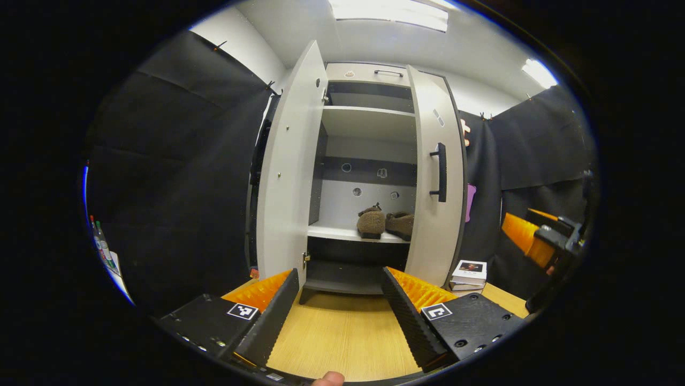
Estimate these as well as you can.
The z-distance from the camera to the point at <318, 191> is 70.2 centimeters.
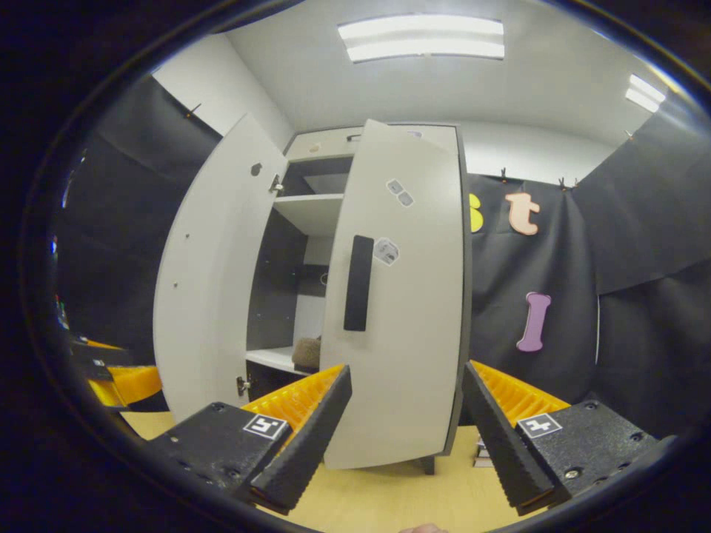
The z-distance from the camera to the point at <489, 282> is 87.4 centimeters.
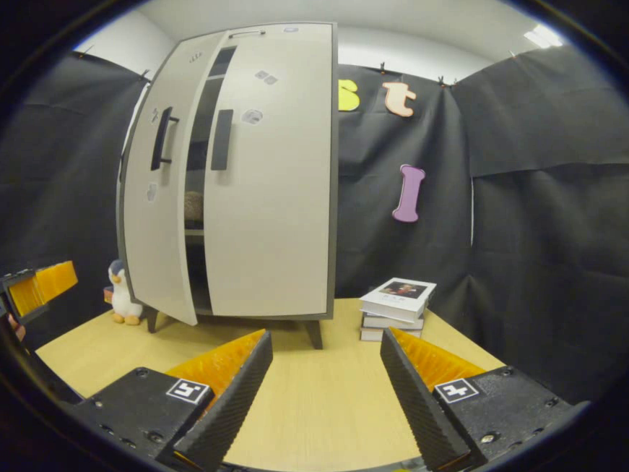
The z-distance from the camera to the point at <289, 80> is 40.6 centimeters.
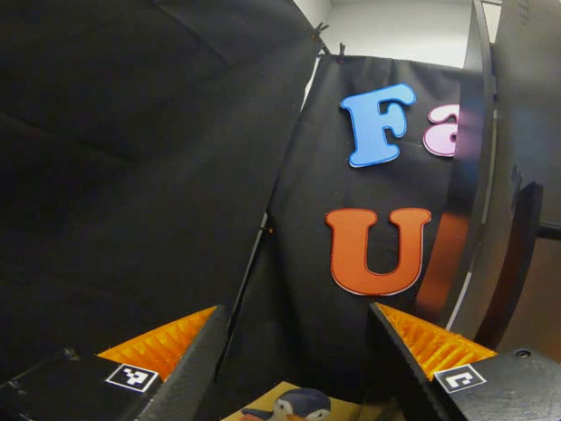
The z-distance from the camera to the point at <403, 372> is 9.0 centimeters.
